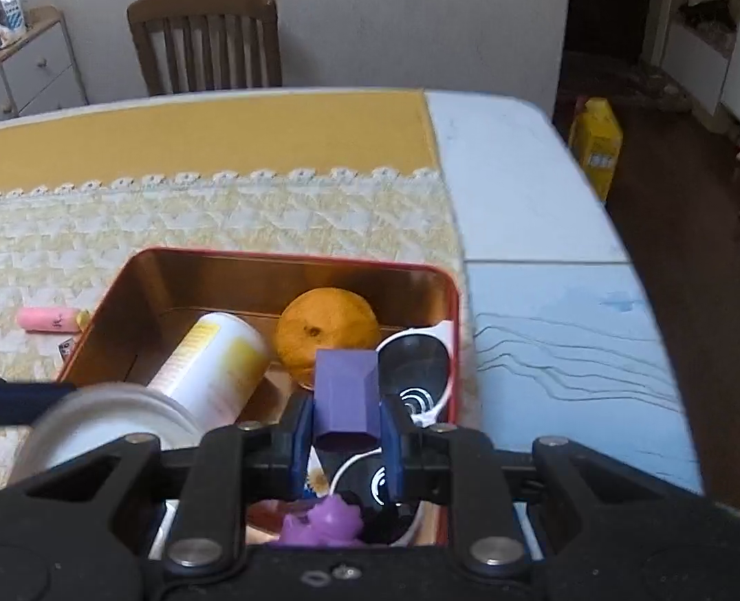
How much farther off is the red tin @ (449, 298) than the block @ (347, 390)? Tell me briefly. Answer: The red tin @ (449, 298) is farther by 11.8 cm.
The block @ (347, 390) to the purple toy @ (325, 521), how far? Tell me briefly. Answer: roughly 7.0 cm
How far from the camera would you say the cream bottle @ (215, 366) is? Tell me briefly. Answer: The camera is 23.1 cm from the cream bottle @ (215, 366).
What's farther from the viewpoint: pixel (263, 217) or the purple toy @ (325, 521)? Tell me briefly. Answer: Looks like pixel (263, 217).
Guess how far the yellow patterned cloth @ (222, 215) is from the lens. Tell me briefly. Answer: It's roughly 39.2 cm from the lens.
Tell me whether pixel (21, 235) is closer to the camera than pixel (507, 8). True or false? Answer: true
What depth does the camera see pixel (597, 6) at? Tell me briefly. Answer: Close to 232.3 cm.
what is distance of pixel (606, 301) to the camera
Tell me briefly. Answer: Estimated at 32.5 cm.
